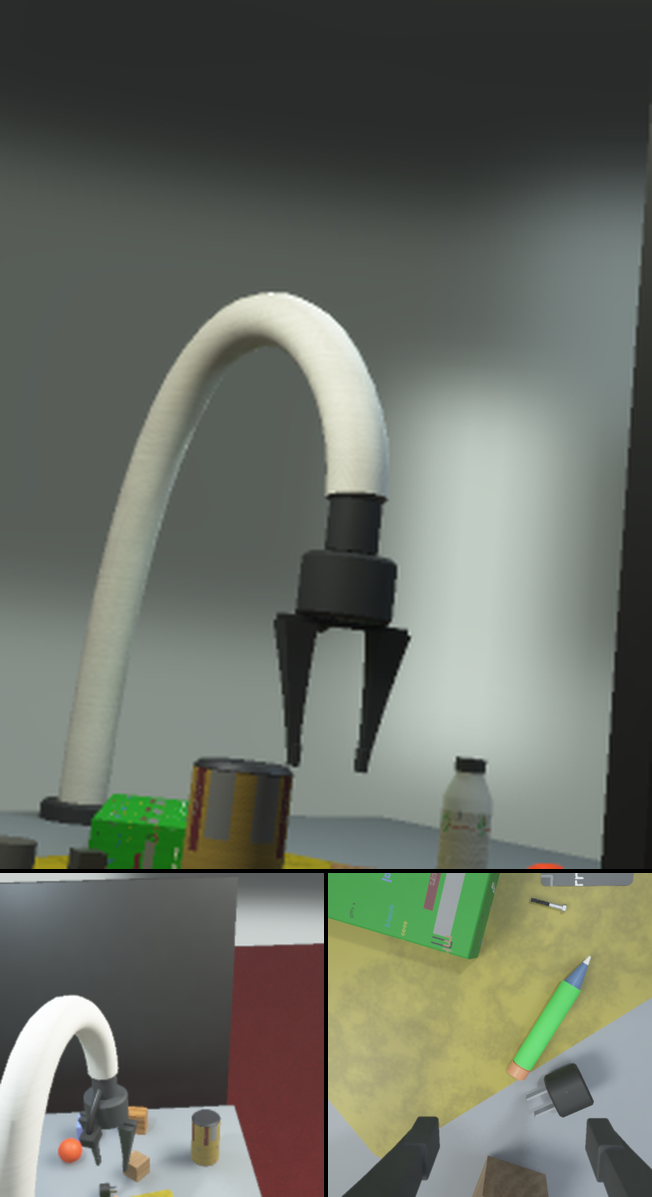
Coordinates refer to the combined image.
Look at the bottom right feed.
(1) How far is the surface at <468, 1090> from the plug at <564, 1092> in mm?
Solution: Around 68 mm
(2) Give me the range from the camera to the bolt at <550, 905>. Measure in mm.
Solution: Around 207 mm
(3) What distance is the marker at <548, 1023> from the camera at in mm?
Solution: Around 214 mm
(4) Estimate the true distance between the marker at <548, 1023> and the surface at <408, 1048>. Measure in mm.
Solution: Around 94 mm
(5) i need the depth for the plug at <564, 1092>
Measure in mm.
Solution: Around 210 mm
